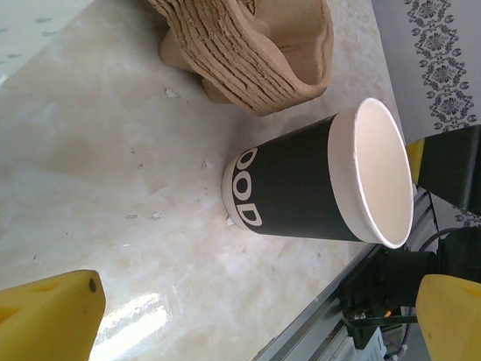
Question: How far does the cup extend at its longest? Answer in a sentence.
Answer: I'd put the cup at 11.7 cm.

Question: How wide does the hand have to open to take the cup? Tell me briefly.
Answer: Something like 7.1 cm.

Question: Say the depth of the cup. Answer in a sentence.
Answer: The camera is 17.8 cm from the cup.

